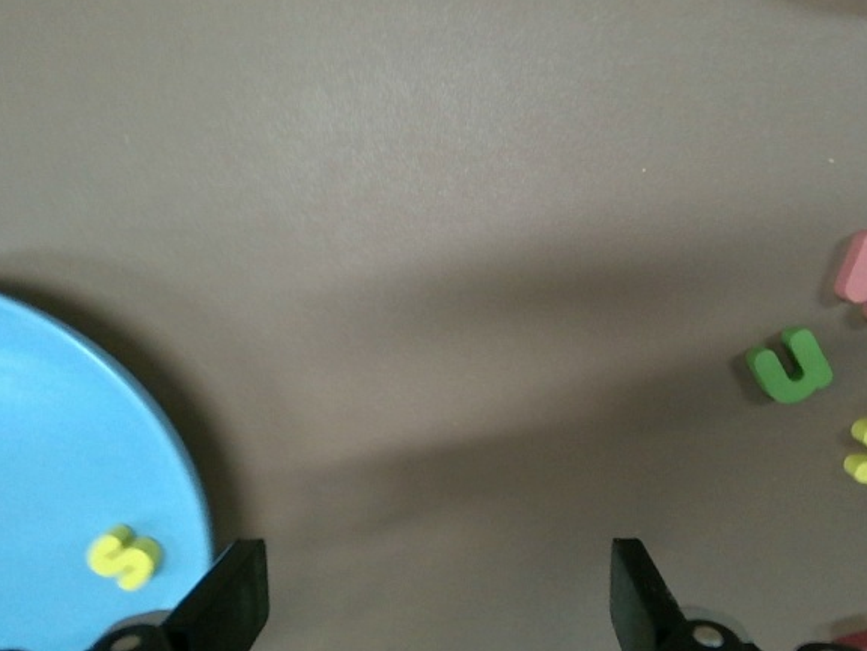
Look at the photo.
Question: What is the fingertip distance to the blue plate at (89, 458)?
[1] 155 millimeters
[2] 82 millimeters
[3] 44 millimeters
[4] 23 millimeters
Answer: 1

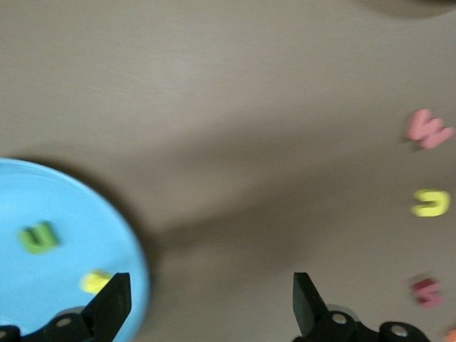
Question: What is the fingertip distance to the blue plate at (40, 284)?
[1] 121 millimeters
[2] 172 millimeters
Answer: 2

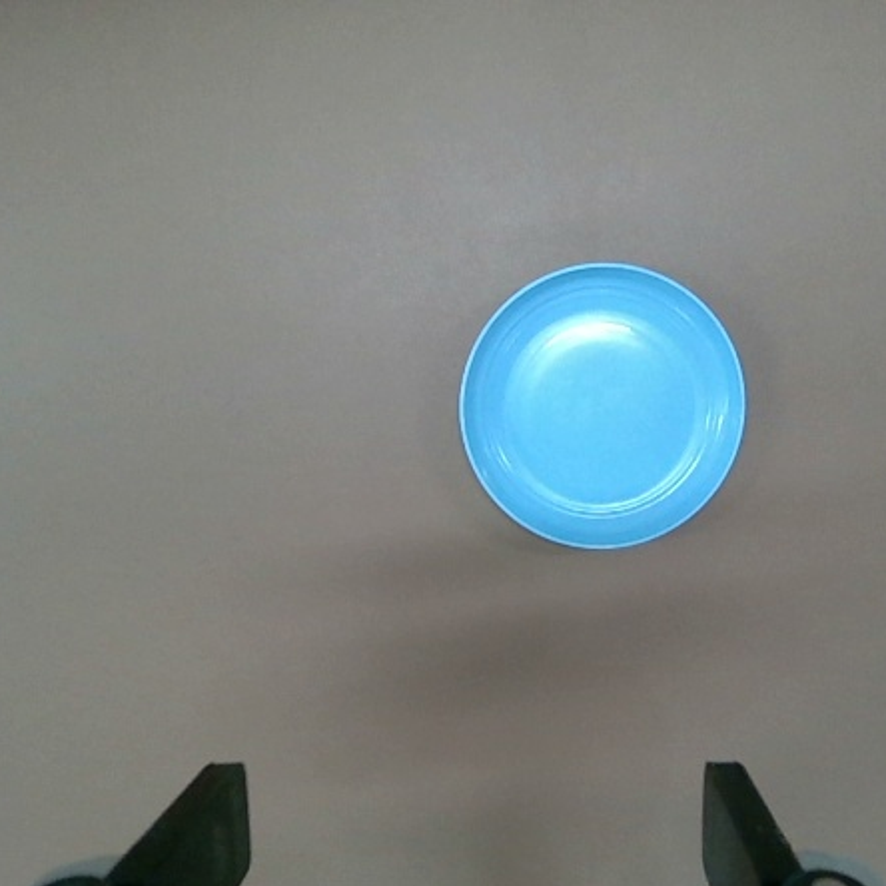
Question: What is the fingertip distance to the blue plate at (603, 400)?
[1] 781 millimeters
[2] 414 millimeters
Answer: 2

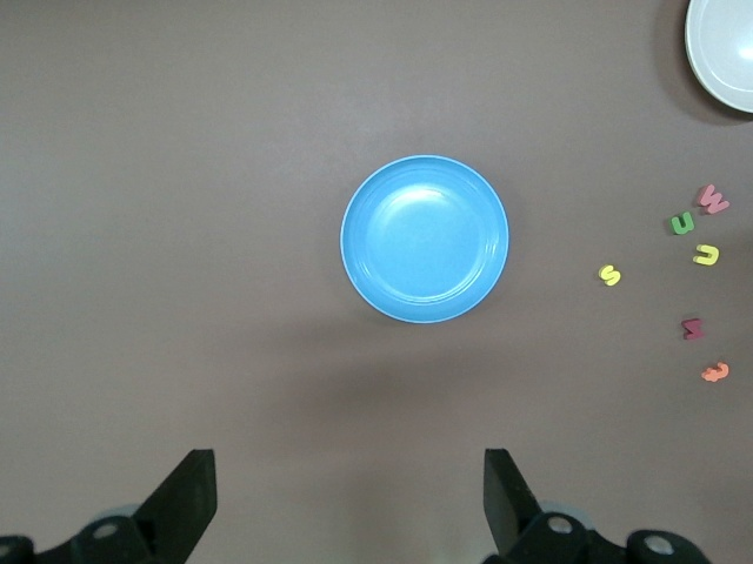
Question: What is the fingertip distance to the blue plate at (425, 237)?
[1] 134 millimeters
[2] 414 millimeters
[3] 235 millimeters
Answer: 2

